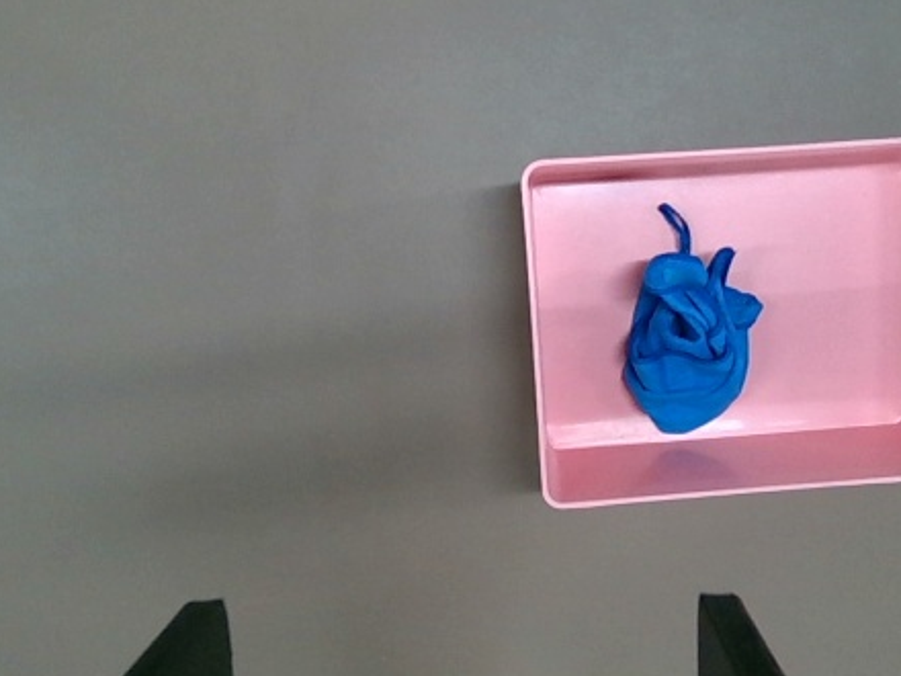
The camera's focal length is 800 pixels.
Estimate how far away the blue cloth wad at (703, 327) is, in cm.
63.2
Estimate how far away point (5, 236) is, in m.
0.62
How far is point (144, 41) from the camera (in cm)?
59.5
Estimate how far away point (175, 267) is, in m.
0.62
